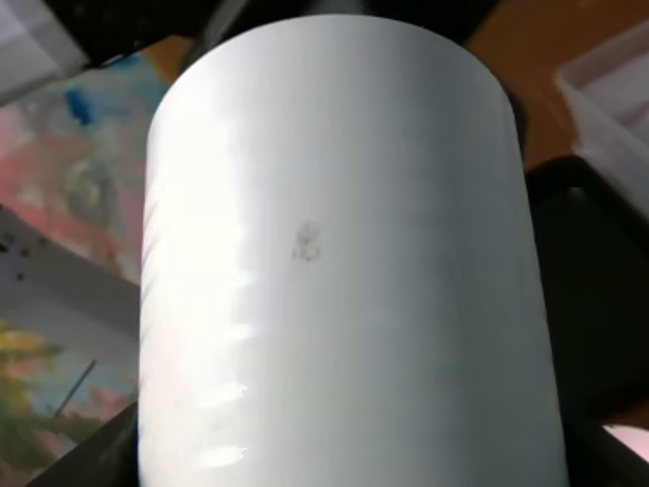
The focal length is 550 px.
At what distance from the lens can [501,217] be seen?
0.08 meters

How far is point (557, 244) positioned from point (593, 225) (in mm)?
39

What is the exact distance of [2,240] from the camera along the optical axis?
36.4 cm

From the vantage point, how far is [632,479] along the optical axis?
6.5 cm

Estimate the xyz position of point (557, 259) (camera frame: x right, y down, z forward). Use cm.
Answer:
(23.2, 1.6, 54.3)

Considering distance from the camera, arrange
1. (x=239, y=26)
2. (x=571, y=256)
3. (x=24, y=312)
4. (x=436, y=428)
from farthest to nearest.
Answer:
(x=571, y=256) > (x=24, y=312) > (x=239, y=26) > (x=436, y=428)

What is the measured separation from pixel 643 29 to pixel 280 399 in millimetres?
649

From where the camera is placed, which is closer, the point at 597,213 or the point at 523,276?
the point at 523,276

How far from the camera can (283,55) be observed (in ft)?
0.26

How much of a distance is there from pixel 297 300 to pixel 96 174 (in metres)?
1.02

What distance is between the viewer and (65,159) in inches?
38.41

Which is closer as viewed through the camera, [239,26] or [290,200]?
[290,200]

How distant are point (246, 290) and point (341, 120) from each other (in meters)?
0.03

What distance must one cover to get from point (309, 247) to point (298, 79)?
25 millimetres

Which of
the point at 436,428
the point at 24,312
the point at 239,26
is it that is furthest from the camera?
the point at 24,312

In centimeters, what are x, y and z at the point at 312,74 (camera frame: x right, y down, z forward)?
(-0.2, -2.4, 7.7)

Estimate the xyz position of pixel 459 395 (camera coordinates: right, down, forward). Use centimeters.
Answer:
(1.6, 1.8, 6.5)

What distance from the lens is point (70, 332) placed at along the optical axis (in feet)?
1.28

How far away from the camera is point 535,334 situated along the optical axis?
7.9 centimetres

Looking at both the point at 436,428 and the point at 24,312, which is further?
the point at 24,312

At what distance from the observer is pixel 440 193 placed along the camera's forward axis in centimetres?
7.4

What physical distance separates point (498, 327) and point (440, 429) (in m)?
0.02

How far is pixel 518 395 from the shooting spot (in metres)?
0.07
